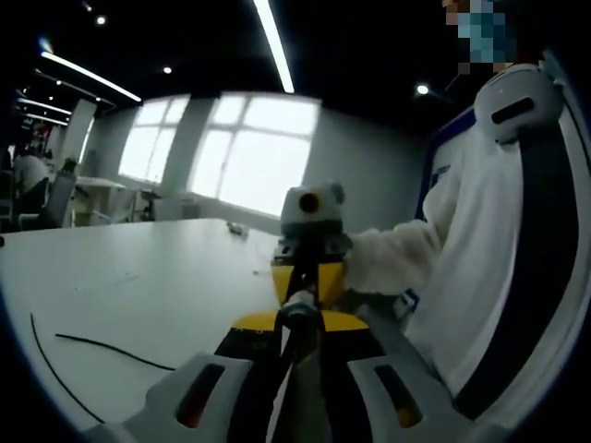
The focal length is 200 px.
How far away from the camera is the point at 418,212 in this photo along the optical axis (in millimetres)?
2174

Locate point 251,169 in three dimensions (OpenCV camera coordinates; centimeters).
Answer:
(-63.6, -73.3, 255.1)

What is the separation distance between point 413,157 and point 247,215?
243.0cm

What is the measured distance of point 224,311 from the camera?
0.526 metres

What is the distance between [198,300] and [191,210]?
93.54 inches

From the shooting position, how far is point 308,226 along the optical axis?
0.245 metres

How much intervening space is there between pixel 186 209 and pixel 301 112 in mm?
2113

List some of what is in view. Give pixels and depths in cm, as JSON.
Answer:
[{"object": "gland", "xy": [298, 313], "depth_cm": 10.2}]

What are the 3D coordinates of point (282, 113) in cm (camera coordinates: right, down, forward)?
(-22.8, -153.4, 244.5)

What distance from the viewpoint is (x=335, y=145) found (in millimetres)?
2379

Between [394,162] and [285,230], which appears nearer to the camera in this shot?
[285,230]

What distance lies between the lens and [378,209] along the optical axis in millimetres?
2368

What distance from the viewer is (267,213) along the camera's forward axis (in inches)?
100.66

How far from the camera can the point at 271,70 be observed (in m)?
2.133

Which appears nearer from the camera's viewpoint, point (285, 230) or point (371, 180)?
point (285, 230)

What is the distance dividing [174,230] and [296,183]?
5.492ft

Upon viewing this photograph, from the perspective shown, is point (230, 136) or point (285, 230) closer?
point (285, 230)

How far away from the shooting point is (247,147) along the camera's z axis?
2531 mm
